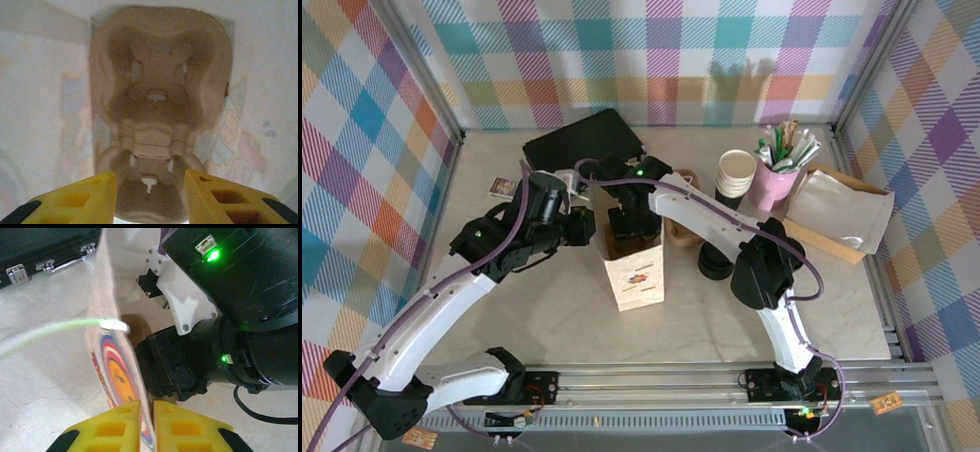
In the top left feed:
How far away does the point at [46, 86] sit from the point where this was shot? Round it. roughly 20 centimetres
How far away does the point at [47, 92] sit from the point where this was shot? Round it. roughly 20 centimetres
